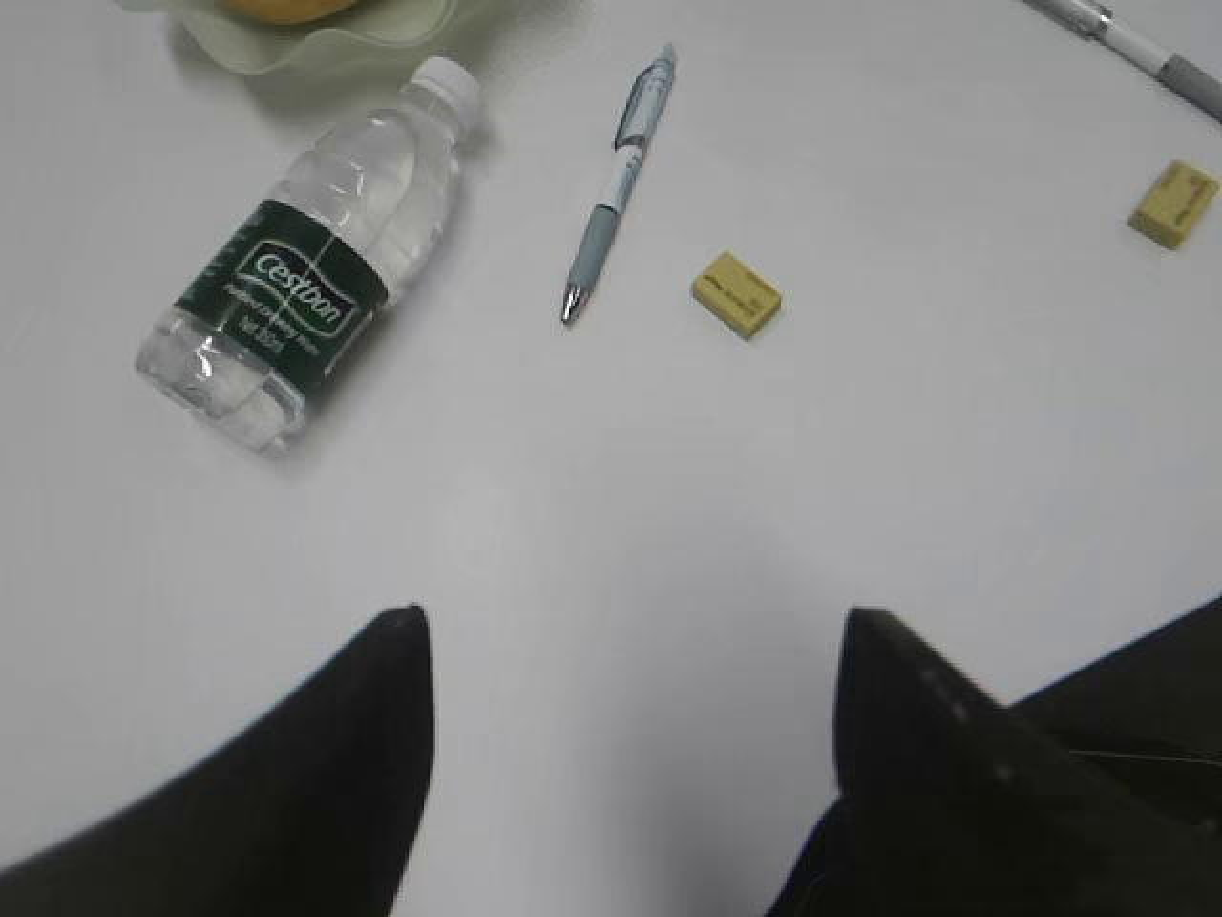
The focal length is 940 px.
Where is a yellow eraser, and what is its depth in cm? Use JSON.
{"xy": [1169, 214], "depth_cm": 38.5}
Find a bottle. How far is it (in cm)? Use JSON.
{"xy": [252, 342], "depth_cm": 33.3}
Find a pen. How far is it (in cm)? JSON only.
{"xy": [652, 90], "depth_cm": 42.0}
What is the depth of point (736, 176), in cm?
41.2
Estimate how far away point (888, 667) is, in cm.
10.0
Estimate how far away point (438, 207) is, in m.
0.40
